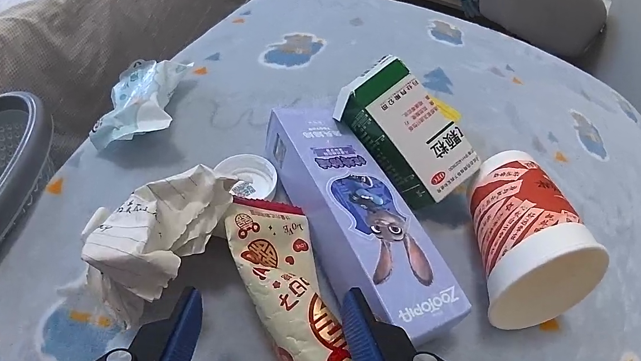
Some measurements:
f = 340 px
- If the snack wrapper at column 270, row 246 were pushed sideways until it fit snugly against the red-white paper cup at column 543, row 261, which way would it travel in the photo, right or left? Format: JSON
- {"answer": "right"}
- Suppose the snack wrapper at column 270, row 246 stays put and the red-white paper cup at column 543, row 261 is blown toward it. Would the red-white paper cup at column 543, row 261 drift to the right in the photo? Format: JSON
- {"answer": "no"}
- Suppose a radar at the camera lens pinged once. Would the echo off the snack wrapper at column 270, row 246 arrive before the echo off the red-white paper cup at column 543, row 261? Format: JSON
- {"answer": "no"}
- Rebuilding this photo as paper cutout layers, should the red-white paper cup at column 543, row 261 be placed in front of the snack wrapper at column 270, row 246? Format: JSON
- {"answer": "yes"}
